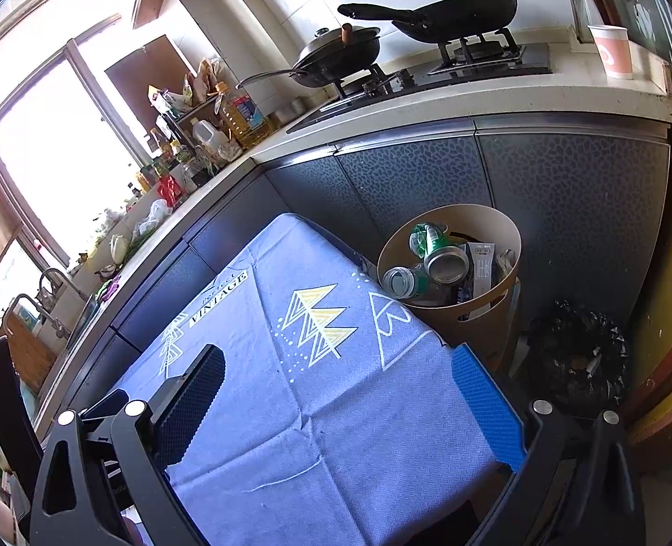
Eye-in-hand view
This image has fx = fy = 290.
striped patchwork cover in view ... No
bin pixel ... (455, 263)
